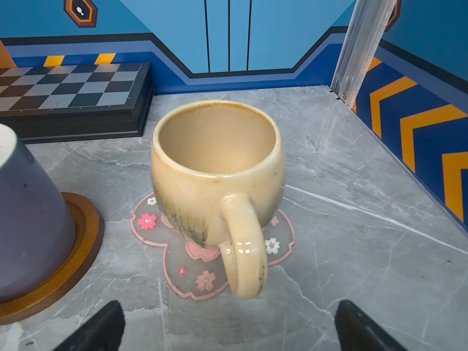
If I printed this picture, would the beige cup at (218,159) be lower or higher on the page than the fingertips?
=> In the picture, the beige cup at (218,159) appears higher than the fingertips.
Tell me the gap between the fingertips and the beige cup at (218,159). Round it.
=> My estimate: 5 in.
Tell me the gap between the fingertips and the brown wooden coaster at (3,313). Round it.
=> My estimate: 7 in.
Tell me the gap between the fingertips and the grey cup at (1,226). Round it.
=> My estimate: 5 in.
